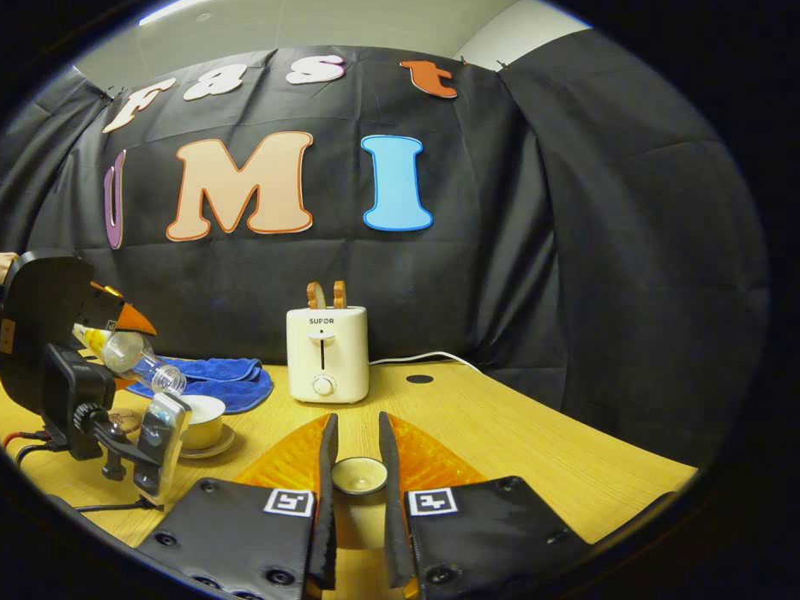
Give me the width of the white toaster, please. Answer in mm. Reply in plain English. Width-wise, the white toaster comes in at 132 millimetres.
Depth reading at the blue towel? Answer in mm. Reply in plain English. The blue towel is at a depth of 473 millimetres.
